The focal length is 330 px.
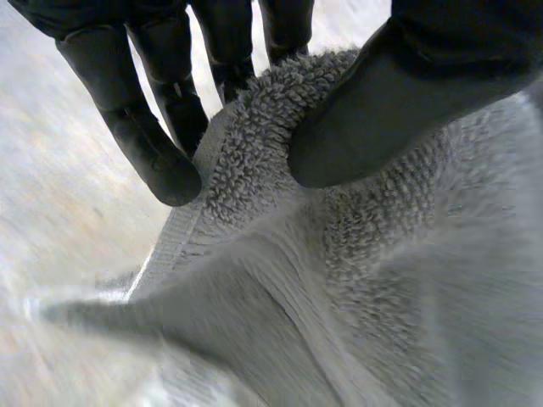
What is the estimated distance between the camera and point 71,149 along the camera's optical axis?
0.653 meters

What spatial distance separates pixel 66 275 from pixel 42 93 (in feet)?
1.286

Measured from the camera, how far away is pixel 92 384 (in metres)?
0.509

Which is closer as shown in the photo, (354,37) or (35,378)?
(35,378)

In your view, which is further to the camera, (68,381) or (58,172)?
(58,172)

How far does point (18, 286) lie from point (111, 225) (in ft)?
0.596

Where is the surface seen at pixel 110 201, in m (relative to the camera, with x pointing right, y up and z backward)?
(-0.303, 0.009, -0.622)

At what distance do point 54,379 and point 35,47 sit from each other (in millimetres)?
677

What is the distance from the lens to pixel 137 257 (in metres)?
0.586

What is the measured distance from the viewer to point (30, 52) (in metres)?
0.717

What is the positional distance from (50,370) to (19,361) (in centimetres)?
5.5

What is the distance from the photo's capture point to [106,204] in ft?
2.031

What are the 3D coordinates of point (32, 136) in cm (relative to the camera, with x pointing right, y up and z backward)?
(-47.9, 14.1, -66.0)

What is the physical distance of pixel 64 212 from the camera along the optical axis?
61.4 cm

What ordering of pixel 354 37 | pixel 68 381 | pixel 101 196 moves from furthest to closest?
pixel 354 37, pixel 101 196, pixel 68 381

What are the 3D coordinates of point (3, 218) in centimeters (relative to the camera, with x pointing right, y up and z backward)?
(-49.4, -2.2, -60.8)

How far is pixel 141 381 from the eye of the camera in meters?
0.509

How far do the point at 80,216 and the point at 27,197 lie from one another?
11.2 cm

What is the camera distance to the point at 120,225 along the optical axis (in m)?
0.606

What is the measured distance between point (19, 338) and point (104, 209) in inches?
9.69

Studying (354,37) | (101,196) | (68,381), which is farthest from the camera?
(354,37)

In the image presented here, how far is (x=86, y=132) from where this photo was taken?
0.664m
